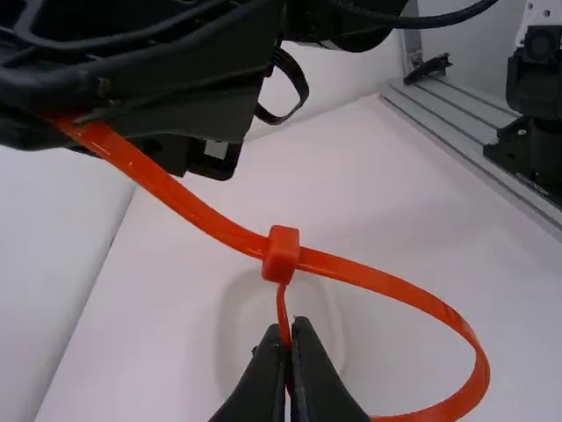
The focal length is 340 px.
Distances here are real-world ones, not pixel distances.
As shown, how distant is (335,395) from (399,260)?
1.288 ft

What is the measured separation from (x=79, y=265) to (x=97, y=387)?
0.880 ft

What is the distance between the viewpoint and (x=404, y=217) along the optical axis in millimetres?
483

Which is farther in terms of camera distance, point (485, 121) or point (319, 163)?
point (319, 163)

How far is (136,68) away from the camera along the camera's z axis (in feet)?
0.229

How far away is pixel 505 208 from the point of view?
432 millimetres

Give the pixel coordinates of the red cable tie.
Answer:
(369, 275)

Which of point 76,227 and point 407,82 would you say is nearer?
point 76,227

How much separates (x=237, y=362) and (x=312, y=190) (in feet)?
1.086

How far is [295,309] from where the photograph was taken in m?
0.421

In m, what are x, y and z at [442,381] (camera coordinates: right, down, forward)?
(0.138, 0.150, 0.306)

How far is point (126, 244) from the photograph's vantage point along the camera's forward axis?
2.284 feet

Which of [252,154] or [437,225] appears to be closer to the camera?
[437,225]

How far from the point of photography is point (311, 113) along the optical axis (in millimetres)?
878

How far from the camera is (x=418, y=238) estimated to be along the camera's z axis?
444 millimetres

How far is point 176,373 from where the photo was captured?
410mm

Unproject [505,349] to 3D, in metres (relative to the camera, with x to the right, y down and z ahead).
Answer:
(0.196, 0.122, 0.308)

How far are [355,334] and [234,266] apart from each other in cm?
22.7
